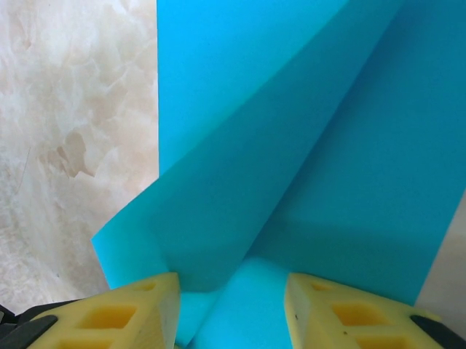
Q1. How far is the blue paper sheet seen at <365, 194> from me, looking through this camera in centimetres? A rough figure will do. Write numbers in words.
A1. Seven centimetres.

